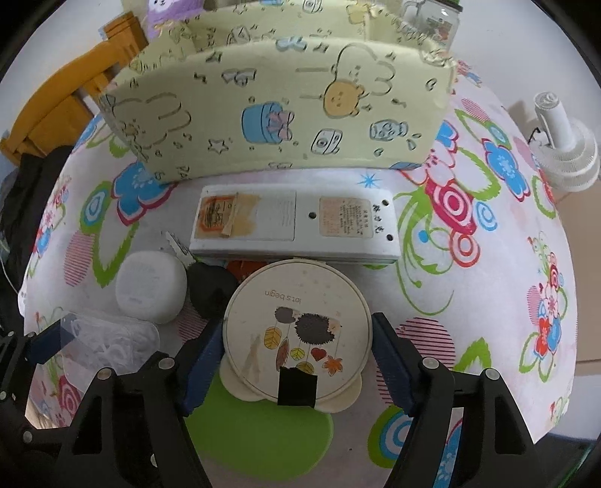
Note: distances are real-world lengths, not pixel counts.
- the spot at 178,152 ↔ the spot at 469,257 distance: 21.5 cm.
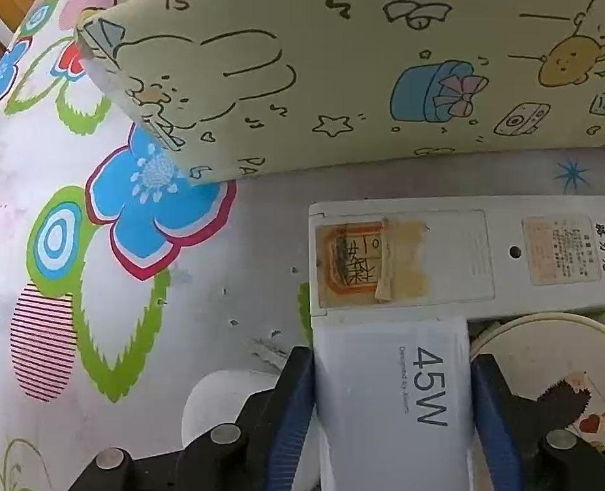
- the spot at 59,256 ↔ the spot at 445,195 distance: 18.5 cm.
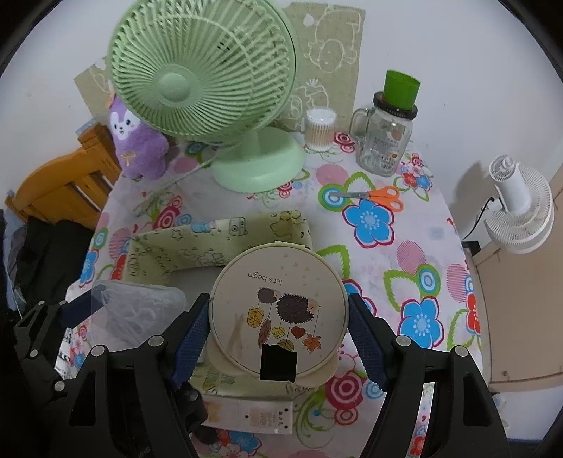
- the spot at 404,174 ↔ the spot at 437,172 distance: 29.1 cm.
